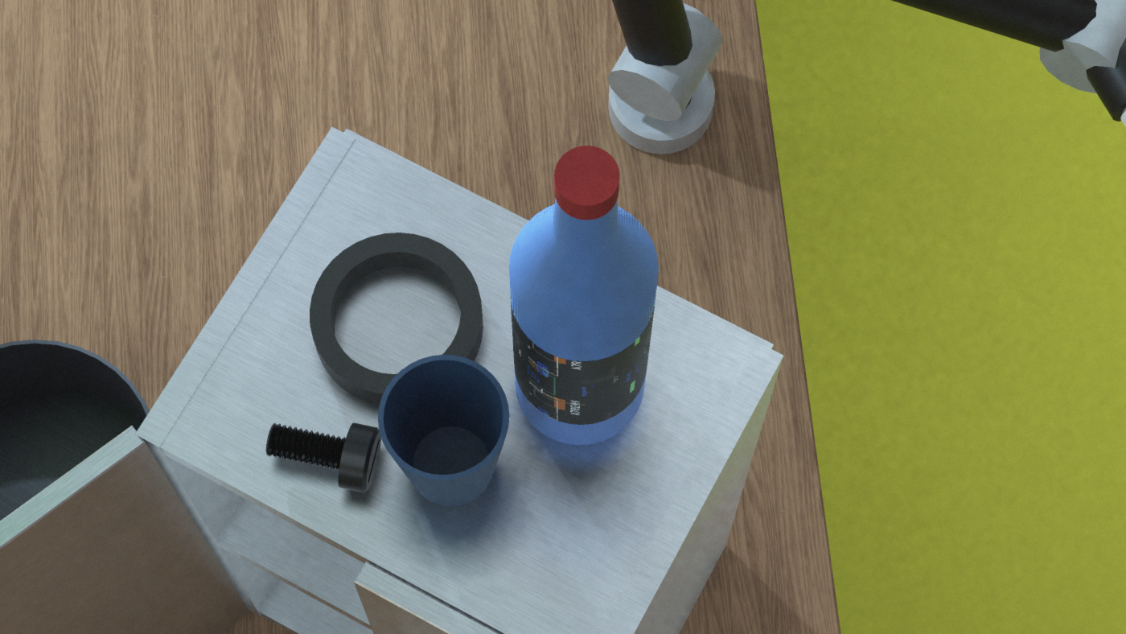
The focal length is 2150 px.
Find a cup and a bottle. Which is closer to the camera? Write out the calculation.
Cup: at (445, 426), depth ≈ 125.2 cm
Bottle: at (582, 305), depth ≈ 106.1 cm
Depths: 106.1 < 125.2
Closer: bottle
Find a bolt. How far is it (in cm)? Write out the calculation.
Location: (331, 451)
Edges: (268, 438), (377, 461)
Apparent size = sqrt((377 - 268)^2 + (461 - 438)^2) = 111 px
Physical size ≈ 6.5 cm
Depth = focal length * physical size / apparent size = 2150 * 6.5 / 111 = 125.9 cm
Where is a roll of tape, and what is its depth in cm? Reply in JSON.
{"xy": [371, 261], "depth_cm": 127.4}
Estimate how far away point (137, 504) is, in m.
1.324
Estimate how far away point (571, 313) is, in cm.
106.6
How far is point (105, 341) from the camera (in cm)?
176.2
